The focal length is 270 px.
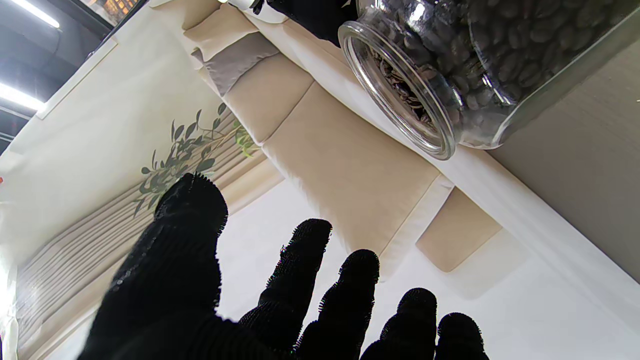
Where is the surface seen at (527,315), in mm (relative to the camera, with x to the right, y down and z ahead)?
(282, 164, 354)

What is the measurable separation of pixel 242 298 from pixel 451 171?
0.439 m

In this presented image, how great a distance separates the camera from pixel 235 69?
2.506 feet

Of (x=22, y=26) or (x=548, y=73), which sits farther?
(x=22, y=26)

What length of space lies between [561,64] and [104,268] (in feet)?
2.569

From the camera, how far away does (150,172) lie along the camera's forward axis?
708 mm

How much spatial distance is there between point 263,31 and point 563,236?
0.815 meters

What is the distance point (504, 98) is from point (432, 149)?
2.13 inches

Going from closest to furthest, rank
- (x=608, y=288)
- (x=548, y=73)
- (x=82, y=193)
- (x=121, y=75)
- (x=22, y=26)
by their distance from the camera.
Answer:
(x=548, y=73)
(x=608, y=288)
(x=82, y=193)
(x=121, y=75)
(x=22, y=26)

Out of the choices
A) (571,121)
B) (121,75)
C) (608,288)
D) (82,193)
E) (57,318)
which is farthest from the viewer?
(121,75)

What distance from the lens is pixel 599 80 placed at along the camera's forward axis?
0.654ft

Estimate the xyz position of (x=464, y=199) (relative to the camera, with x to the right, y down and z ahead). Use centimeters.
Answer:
(23.8, 1.3, 42.9)

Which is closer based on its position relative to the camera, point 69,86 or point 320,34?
point 320,34

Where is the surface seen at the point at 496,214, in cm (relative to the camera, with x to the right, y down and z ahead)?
(26.9, 3.4, 39.9)

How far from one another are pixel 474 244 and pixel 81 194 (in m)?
0.913

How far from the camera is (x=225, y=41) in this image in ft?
2.697

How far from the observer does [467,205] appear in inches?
16.71

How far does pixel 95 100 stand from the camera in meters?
0.844

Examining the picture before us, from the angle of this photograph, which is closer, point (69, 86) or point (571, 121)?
point (571, 121)

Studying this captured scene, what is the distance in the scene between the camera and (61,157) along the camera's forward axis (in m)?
0.803

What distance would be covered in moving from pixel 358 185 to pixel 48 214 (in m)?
0.827

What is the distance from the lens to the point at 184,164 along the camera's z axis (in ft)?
2.297

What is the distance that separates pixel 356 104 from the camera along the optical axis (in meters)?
0.570
